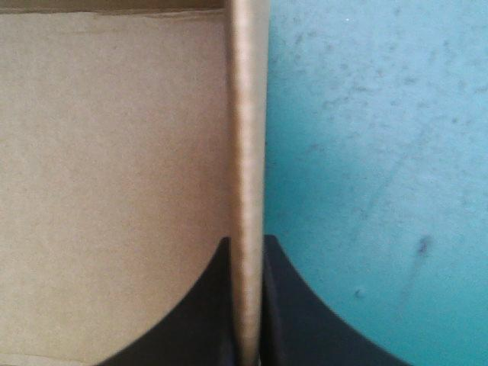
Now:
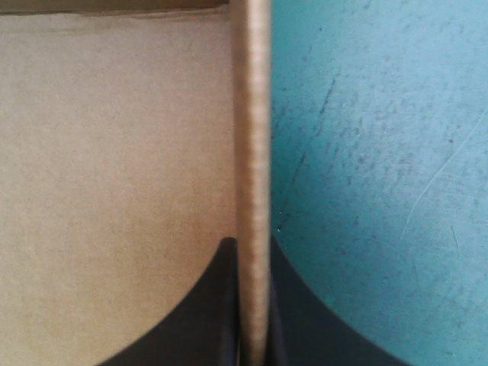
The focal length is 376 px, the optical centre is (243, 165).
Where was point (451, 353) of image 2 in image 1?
hidden
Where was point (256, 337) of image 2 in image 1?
moved
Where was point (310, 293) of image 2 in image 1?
on the gripper
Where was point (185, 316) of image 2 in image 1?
on the gripper
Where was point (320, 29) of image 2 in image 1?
out of view
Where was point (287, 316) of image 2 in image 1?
on the gripper
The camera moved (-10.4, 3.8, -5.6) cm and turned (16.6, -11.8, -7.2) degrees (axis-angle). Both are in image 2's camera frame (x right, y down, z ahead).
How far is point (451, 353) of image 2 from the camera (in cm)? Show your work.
In image 1: hidden, so can't triangulate
Depth by eye ≈ 21.6 cm
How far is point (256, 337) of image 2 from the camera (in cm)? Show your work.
In image 1: it moved, so can't triangulate
Depth by eye ≈ 8.7 cm
